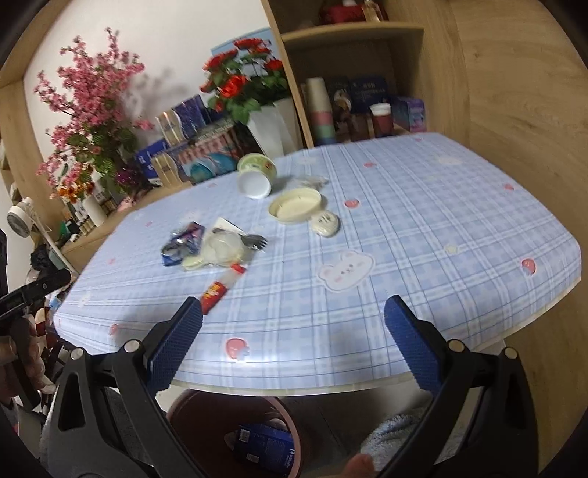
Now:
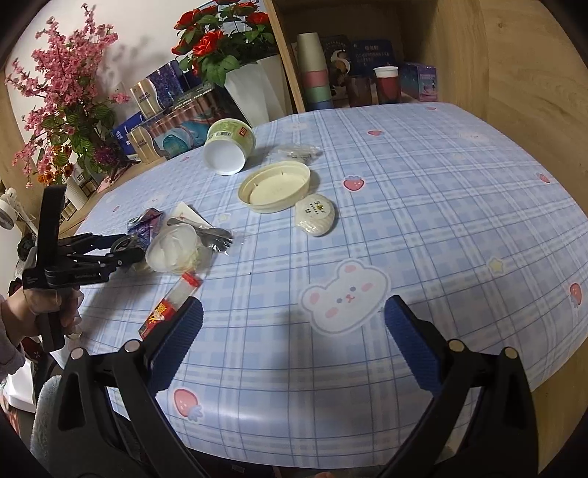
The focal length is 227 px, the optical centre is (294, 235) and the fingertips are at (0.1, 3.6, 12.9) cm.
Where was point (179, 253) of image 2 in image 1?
[227, 250]
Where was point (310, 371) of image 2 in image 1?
[326, 313]
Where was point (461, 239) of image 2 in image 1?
[425, 234]
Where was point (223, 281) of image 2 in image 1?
[262, 267]
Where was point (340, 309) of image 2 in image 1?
[343, 277]
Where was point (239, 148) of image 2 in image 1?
[266, 178]
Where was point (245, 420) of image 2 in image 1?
[282, 351]
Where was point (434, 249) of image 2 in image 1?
[405, 241]
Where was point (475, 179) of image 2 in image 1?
[443, 194]
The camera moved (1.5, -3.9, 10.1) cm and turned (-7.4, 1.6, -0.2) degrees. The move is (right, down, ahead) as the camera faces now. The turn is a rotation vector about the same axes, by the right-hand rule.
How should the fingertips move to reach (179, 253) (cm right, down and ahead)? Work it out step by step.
Same point in image 1: (227, 250)
Lens distortion: too large to triangulate
Depth by eye ≈ 21.8 cm
Right of the camera ≈ -12.2 cm
Down from the camera ≈ 1.8 cm
From the fingertips = (right, down, depth) - fingertips = (-12.2, 1.8, 21.8) - (0.1, 3.6, 12.9) = (-12.3, -1.8, 8.9) cm
Would closing now pinch that exact spot? no
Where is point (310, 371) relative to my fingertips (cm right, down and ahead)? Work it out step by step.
Same point in image 1: (326, 313)
Lens distortion: too large to triangulate
Depth by eye ≈ 12.9 cm
Right of the camera ≈ 1.0 cm
Down from the camera ≈ 8.9 cm
From the fingertips = (right, down, depth) - fingertips = (1.0, 8.9, 12.9) - (0.1, 3.6, 12.9) = (0.9, 5.3, 0.0) cm
Would closing now pinch that exact spot? no
